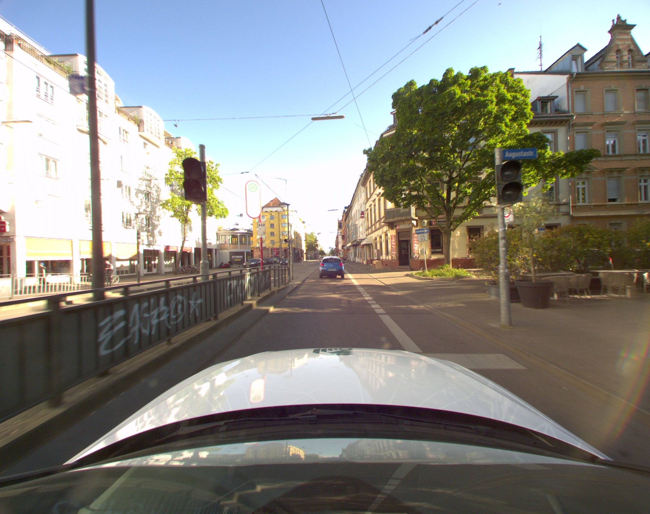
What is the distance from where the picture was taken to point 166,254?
114 ft

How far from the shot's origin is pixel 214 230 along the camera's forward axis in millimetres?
42684

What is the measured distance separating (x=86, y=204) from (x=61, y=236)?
353 cm

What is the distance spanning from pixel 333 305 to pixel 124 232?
1040 inches

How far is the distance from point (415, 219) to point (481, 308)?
1407 centimetres

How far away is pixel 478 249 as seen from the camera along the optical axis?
758 cm

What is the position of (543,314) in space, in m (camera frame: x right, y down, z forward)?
(4.81, 1.30, 5.47)

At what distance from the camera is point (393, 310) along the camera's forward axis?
6.82 m

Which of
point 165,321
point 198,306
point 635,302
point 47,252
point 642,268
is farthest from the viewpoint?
point 47,252

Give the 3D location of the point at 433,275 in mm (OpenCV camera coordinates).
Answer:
(5997, 1164, 14035)

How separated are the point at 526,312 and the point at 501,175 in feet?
10.7

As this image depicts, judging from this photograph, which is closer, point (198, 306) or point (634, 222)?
point (198, 306)

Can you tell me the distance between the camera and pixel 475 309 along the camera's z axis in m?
6.37

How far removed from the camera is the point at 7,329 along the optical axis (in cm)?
183

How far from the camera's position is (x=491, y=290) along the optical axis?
770 cm

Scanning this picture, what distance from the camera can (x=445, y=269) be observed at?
605 inches

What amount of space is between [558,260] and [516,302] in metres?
3.22

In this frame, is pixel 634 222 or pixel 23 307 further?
pixel 634 222

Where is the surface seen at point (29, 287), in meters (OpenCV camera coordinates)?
(-12.20, 1.27, 9.89)

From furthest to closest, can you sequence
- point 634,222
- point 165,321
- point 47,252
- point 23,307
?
point 47,252 > point 634,222 > point 23,307 > point 165,321

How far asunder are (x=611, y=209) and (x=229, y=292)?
95.1 feet

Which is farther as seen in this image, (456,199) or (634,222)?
(456,199)

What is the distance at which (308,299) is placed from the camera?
8917 mm
